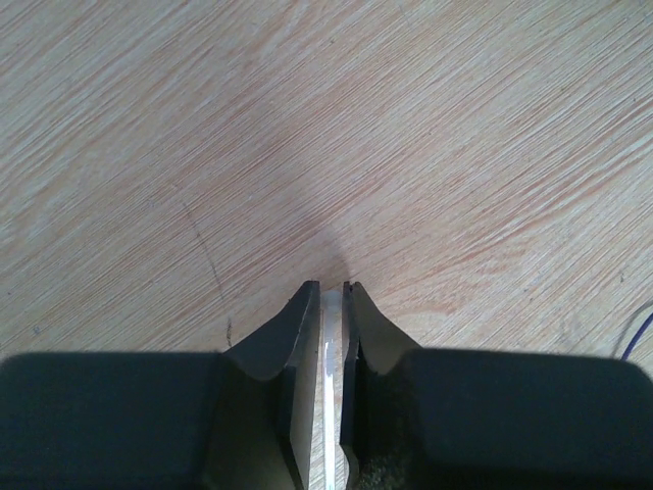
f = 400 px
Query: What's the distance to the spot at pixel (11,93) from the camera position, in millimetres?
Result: 134
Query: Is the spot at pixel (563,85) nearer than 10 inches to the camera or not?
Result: Yes
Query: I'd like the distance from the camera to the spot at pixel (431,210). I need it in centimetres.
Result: 15.5
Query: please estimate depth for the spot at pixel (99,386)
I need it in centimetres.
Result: 3.3
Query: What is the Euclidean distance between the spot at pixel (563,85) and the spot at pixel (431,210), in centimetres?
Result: 7.2
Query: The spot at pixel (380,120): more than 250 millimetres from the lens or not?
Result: No
